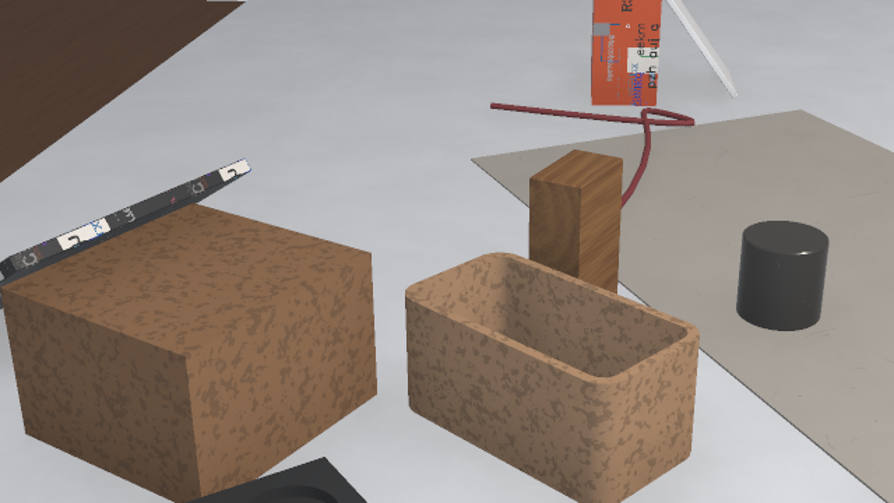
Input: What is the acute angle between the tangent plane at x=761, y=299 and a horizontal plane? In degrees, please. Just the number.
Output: 90
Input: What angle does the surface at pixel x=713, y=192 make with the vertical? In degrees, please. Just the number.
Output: 90
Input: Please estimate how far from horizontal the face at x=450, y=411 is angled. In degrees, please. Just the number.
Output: 90
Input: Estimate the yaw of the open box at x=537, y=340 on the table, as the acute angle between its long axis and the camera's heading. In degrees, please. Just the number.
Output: 43
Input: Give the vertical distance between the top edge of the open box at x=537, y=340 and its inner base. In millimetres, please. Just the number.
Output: 49
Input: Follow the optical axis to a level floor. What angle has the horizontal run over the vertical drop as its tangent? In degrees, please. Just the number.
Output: 66
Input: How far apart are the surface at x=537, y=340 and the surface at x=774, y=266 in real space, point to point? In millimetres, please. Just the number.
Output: 121
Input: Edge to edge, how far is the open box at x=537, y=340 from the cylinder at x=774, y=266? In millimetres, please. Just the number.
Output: 103
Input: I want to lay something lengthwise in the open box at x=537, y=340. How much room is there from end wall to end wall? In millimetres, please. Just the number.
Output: 105
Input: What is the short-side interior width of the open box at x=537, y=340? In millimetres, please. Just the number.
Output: 54
